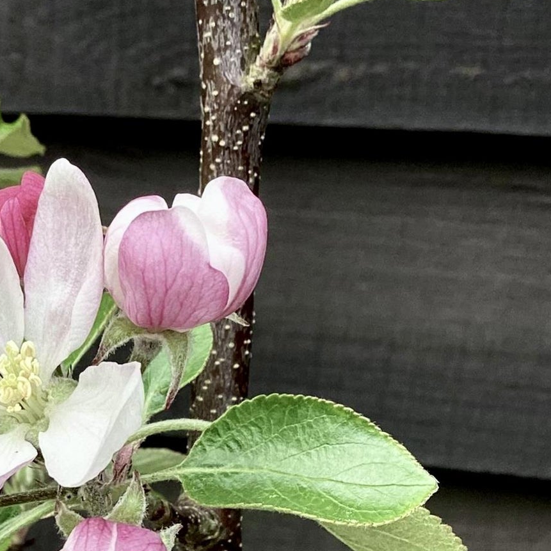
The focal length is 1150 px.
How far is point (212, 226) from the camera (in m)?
0.149
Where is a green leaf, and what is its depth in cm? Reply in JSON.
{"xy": [303, 462], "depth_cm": 15.3}
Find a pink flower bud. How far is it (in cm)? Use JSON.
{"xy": [186, 256], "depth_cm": 14.4}
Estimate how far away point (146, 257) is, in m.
0.145
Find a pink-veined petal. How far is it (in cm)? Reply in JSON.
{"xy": [63, 267], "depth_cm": 15.8}
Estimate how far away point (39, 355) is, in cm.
16.6
